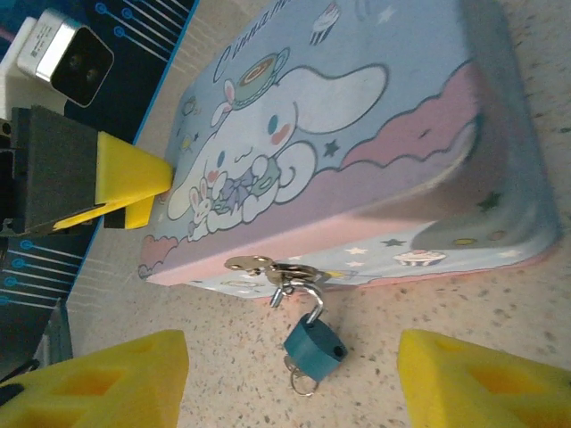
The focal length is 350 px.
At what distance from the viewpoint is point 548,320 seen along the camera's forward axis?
10.9 centimetres

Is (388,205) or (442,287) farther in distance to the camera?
(442,287)

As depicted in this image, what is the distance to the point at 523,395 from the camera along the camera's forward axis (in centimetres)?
6.1

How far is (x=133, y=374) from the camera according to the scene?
0.224ft

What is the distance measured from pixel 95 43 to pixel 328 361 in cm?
22.9

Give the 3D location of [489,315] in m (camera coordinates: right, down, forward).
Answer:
(0.071, 0.034, 0.122)

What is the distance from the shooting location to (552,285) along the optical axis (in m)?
0.111

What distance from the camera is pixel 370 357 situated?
0.150 meters

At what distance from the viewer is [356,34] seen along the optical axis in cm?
10.6

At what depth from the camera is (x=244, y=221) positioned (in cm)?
12.0

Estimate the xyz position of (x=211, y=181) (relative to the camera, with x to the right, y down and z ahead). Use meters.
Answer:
(-0.032, -0.016, 0.150)

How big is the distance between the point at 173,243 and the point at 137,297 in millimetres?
253

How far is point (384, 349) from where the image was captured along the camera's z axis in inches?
5.76

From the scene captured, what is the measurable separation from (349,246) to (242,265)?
0.153 feet

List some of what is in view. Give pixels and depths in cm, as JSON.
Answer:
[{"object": "small teal-blue metal padlock", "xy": [314, 346], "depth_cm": 14.7}, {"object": "pastel cartoon-print tin", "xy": [357, 133], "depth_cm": 9.1}]

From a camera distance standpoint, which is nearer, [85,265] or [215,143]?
[215,143]

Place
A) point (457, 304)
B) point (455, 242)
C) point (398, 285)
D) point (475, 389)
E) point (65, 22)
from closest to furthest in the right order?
1. point (475, 389)
2. point (455, 242)
3. point (457, 304)
4. point (398, 285)
5. point (65, 22)

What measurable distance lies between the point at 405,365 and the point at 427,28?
0.276 feet
